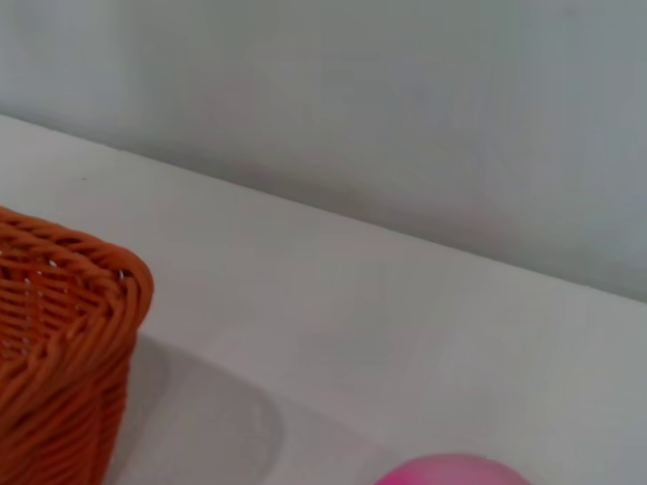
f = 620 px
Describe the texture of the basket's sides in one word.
Woven
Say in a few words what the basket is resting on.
A white surface
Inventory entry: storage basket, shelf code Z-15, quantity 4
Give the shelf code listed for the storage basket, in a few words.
Shelf code Z-15
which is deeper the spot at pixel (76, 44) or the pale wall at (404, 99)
The spot at pixel (76, 44) is the farther one.
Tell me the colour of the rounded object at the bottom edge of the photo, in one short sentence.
The rounded object is pink.
